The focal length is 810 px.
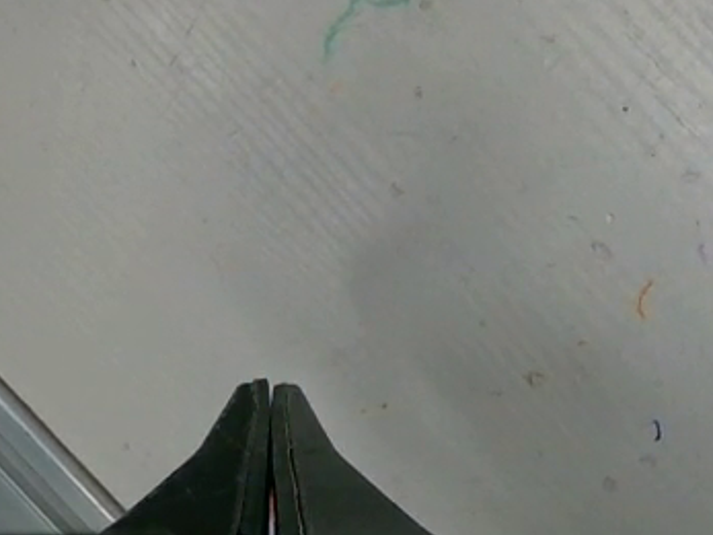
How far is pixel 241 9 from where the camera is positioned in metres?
0.20

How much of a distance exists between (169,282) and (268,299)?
28mm

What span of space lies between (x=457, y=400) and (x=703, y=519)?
65 millimetres

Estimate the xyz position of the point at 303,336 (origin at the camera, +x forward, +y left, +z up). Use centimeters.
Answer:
(21.4, 1.4, -1.8)

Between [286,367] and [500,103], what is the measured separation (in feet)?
0.28

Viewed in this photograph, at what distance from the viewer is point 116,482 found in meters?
0.23

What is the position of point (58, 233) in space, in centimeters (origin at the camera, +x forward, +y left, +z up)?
(22.1, 8.4, 0.9)

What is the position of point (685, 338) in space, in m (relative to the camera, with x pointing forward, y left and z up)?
(0.197, -0.077, -0.017)

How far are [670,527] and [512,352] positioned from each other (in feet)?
0.19

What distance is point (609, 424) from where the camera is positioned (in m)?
0.20

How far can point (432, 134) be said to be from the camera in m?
0.20

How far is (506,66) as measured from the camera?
19.2cm

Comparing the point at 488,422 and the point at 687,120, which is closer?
the point at 687,120

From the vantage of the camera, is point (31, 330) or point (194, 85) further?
point (31, 330)

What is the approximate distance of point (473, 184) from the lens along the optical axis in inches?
7.81

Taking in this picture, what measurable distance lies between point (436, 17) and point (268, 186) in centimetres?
5.8

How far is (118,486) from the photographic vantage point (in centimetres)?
23.3

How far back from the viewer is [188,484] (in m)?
0.10

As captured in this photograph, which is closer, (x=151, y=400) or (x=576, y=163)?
(x=576, y=163)

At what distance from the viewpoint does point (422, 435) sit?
0.21m

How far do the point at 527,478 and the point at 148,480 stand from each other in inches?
4.15
